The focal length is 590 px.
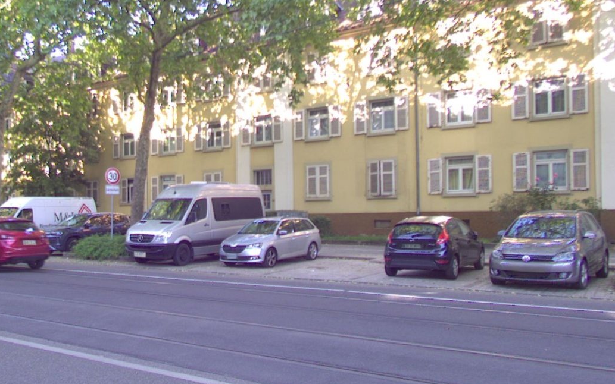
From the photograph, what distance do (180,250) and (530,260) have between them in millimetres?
9605

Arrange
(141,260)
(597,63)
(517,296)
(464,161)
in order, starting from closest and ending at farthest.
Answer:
(517,296) → (141,260) → (597,63) → (464,161)

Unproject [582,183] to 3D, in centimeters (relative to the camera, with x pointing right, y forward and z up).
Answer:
(1043, 2544, 30)

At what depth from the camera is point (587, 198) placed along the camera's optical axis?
25.4 metres

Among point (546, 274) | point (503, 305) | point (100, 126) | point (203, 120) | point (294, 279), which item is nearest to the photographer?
point (503, 305)

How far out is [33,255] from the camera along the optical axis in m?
13.7

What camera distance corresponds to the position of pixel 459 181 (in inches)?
1094

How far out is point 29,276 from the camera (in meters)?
13.8

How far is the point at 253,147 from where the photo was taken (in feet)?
107

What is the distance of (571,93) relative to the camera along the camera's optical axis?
2573 centimetres

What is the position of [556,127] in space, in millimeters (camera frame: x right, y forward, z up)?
(9680, 25978, 2494)

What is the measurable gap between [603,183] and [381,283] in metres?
14.4

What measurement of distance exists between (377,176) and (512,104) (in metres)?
6.35

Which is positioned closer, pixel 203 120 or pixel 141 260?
pixel 141 260

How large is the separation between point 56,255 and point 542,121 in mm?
20112

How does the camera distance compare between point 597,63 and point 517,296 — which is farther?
point 597,63

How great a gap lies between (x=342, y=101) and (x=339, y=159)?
9.09 ft

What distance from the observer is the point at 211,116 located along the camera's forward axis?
112ft

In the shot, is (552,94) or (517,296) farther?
(552,94)

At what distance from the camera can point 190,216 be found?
18.2 m

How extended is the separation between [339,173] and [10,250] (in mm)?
18982

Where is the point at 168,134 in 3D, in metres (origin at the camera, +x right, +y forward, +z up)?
(-8.65, 36.19, 3.54)

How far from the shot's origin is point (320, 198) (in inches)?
1208
